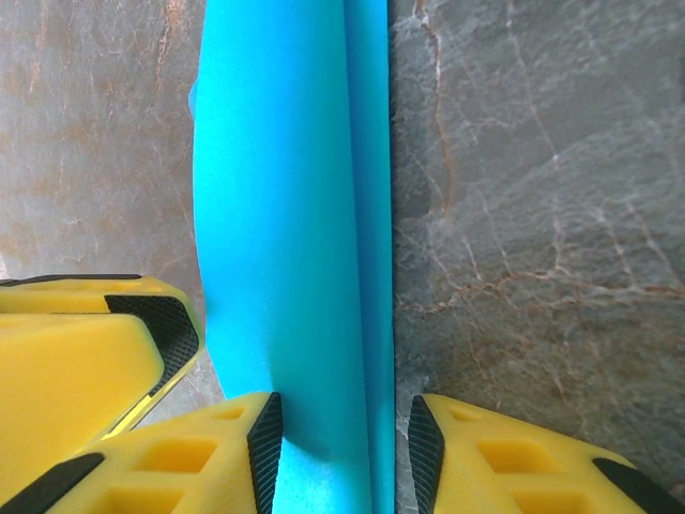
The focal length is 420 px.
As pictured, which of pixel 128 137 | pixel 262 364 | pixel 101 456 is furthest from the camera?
pixel 128 137

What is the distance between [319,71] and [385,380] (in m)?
0.06

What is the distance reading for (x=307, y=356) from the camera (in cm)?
8.4

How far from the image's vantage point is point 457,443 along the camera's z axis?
6.7 cm

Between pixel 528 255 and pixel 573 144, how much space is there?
18 millimetres

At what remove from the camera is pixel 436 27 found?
0.07 metres

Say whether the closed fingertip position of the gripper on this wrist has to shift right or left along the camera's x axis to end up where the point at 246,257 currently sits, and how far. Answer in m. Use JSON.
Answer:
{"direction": "left", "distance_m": 0.021}

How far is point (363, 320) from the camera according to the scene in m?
0.08

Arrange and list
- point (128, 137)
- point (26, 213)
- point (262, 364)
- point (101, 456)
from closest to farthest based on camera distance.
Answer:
point (101, 456), point (262, 364), point (128, 137), point (26, 213)

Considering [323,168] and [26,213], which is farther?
[26,213]

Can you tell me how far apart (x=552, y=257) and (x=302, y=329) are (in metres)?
0.05

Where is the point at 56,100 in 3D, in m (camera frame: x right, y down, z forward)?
(-0.151, -0.080, 0.215)

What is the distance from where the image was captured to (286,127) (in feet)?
0.25

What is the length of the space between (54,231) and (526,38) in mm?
326

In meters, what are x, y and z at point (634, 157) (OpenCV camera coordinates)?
(0.038, -0.013, 0.055)

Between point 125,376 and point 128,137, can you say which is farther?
point 128,137

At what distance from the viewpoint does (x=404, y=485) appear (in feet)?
0.34

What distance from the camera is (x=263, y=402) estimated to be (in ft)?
0.27

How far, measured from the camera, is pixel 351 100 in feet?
0.24

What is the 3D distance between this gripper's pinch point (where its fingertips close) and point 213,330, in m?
0.04

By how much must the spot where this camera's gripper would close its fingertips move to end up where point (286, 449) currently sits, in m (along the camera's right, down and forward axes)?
(-0.014, 0.009, 0.001)

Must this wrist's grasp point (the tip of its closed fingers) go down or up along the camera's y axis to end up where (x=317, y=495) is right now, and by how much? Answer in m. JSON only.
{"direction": "down", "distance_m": 0.019}

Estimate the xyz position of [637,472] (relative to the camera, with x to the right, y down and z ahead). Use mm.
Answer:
(42, 32, 60)

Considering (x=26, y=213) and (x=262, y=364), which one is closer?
(x=262, y=364)

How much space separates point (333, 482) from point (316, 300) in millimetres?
42

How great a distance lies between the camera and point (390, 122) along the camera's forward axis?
0.08 meters

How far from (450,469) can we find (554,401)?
0.02m
